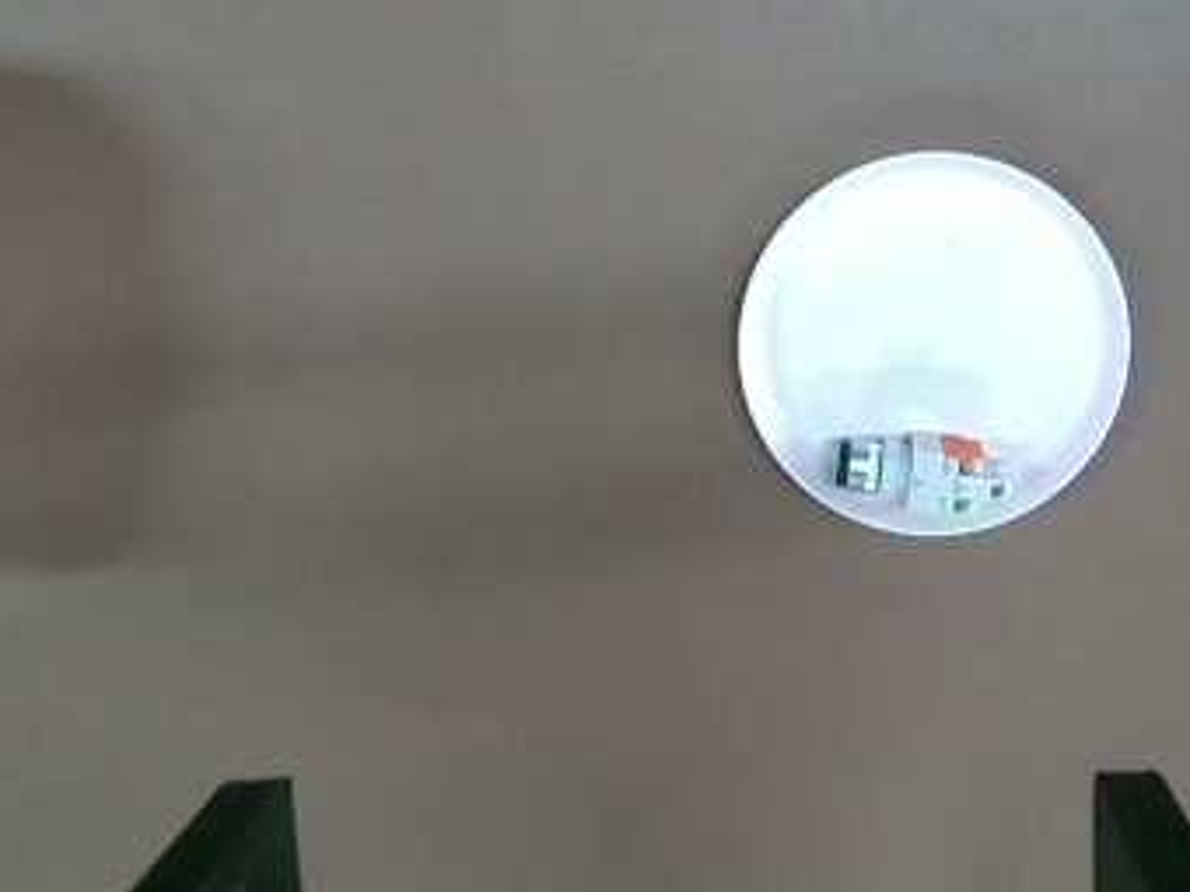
**the white plate at (932, 344), width
A: 18.7 centimetres
B: 10.8 centimetres
C: 3.6 centimetres
D: 6.2 centimetres**
A

**How far does the white plate at (932, 344) lie from the point of view of this shot?
A: 98.7 centimetres
B: 43.9 centimetres
C: 65.8 centimetres**
C

